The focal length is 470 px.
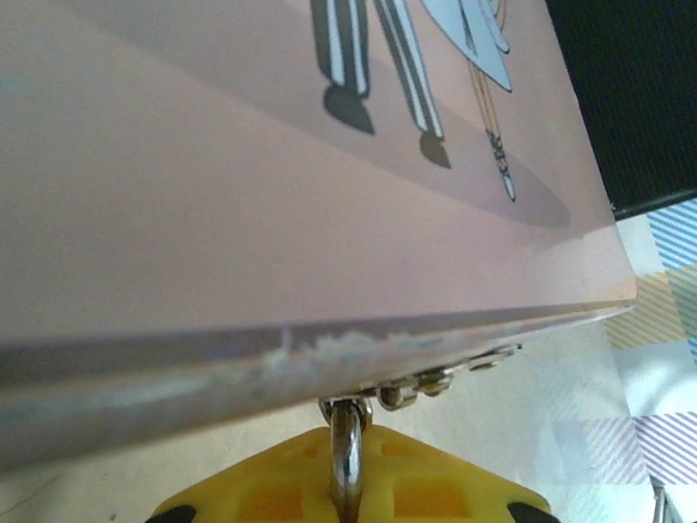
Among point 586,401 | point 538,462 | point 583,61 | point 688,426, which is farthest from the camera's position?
point 688,426

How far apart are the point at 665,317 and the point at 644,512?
23.8cm

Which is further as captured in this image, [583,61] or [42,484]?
[583,61]

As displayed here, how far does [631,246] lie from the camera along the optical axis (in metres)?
0.606

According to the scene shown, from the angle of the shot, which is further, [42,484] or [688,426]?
[688,426]

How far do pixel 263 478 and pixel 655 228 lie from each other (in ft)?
2.167

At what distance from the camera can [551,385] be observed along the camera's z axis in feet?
1.102

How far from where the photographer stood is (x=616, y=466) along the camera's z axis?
0.427 metres

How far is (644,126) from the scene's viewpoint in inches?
17.24

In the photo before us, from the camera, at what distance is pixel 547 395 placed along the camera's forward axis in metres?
0.323

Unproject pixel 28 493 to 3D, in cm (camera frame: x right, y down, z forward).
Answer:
(-5.7, 4.1, 8.1)

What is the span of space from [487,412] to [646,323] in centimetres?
47.2

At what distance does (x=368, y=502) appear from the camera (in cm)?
6.2

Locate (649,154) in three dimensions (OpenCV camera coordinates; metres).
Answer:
(0.282, -0.100, 0.441)

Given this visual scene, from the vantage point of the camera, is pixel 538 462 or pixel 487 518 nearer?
pixel 487 518

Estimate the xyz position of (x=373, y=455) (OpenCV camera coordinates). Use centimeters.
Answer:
(0.4, 3.1, 7.5)

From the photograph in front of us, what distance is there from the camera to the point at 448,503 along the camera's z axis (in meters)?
0.068

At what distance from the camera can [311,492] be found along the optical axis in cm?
6.6

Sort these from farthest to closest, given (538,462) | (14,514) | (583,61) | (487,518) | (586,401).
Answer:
(583,61)
(586,401)
(538,462)
(14,514)
(487,518)

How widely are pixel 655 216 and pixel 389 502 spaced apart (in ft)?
2.153

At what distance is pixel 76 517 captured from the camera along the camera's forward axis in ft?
0.280

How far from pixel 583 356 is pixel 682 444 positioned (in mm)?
278

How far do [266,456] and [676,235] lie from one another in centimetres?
65.6
